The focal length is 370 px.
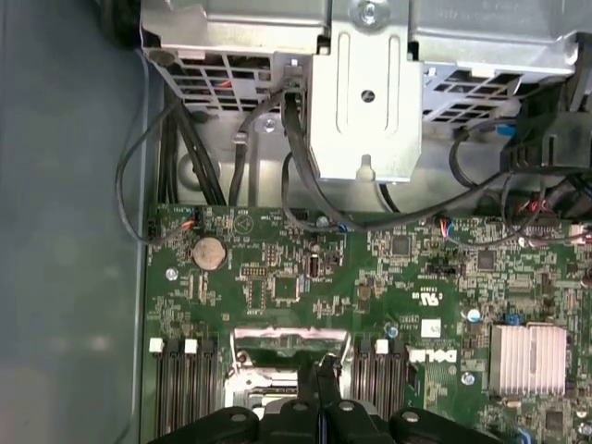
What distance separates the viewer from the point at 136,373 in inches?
8.96

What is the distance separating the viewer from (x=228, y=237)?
0.237 m

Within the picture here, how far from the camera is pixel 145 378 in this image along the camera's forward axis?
0.231 metres

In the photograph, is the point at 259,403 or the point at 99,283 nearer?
the point at 99,283

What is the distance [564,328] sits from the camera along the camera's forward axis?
247 mm

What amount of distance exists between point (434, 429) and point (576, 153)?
0.482 ft

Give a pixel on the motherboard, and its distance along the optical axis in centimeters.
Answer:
[416, 268], 24.3 centimeters

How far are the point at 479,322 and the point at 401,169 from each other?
14.6 cm

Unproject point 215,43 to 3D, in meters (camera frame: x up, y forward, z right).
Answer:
(0.079, 0.157, -0.034)

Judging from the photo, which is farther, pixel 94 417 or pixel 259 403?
pixel 259 403

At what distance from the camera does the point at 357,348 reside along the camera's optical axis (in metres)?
0.239

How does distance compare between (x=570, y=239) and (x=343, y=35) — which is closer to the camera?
(x=343, y=35)

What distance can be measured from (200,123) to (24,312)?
0.548ft

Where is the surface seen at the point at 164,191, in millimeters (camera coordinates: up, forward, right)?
(24, 248, -88)

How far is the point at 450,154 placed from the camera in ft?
0.765

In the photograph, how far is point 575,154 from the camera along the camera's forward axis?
169 millimetres

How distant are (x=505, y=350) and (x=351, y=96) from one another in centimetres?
19.3

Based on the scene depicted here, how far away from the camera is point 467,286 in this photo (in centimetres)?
24.5
